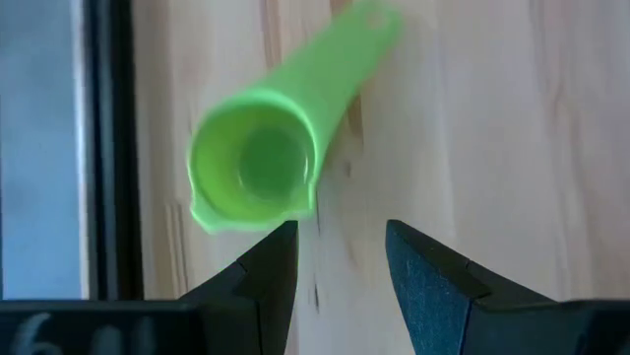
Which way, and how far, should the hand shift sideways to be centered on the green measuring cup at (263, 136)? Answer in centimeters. In the left-right direction, the green measuring cup at (263, 136) is displaced from the claw by 4 cm to the left.
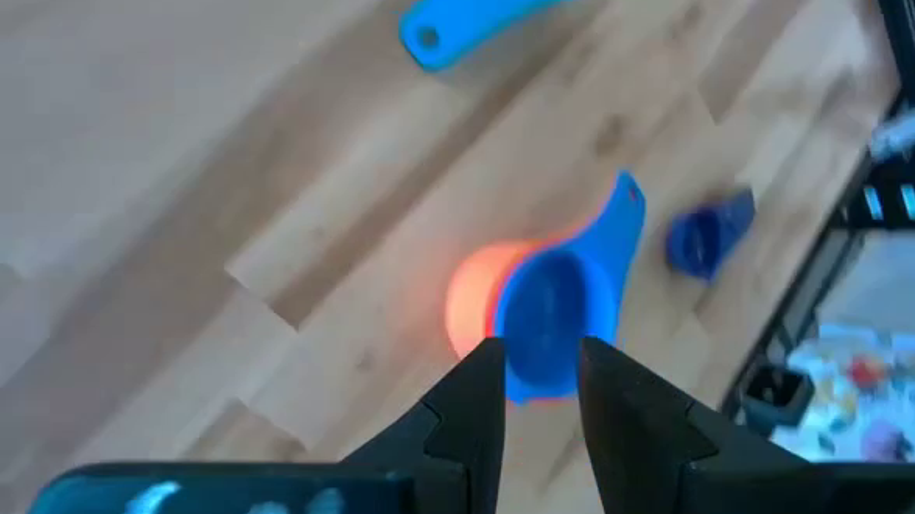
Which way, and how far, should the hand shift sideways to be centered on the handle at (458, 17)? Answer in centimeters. In the left-right direction, the handle at (458, 17) is displaced from the claw by 3 cm to the left.
